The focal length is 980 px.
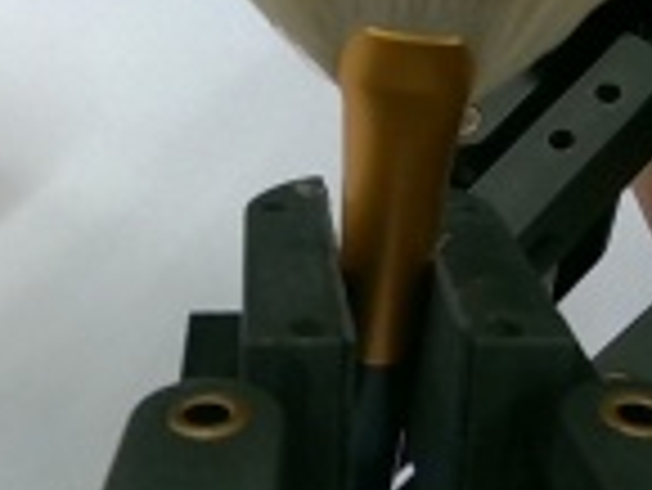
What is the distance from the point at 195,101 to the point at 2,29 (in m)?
0.08

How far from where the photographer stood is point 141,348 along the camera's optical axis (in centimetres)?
27.4

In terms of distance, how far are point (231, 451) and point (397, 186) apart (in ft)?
0.09

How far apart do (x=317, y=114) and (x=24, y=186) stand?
10.7cm

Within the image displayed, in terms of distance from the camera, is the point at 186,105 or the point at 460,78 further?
the point at 186,105

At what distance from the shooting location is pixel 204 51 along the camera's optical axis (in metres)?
0.37

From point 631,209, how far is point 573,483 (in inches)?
11.22

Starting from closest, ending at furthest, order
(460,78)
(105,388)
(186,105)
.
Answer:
(460,78) < (105,388) < (186,105)

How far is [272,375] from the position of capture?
0.252 ft

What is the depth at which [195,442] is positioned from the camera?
0.223 ft

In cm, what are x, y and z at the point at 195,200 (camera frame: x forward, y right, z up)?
(31.6, -4.3, 1.5)

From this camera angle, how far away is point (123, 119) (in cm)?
33.7

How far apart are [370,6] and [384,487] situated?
0.05 m

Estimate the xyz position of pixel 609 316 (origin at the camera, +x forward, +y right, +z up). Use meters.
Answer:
(0.304, 0.086, -0.022)

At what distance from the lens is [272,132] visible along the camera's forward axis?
1.122ft

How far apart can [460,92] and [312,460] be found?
0.102 ft

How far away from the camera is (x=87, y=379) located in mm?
265

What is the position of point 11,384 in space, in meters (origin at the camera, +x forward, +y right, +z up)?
(0.261, -0.085, -0.037)

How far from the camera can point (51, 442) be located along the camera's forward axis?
25.1 cm

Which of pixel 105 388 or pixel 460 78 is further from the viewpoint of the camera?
pixel 105 388

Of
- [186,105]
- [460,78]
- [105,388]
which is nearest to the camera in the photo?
[460,78]

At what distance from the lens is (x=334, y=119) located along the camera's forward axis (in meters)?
0.35
